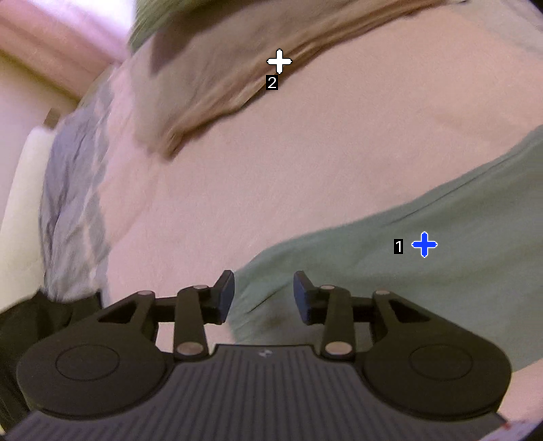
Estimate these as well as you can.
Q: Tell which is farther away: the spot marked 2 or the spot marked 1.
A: spot marked 2
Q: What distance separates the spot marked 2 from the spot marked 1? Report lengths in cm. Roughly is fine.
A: 33
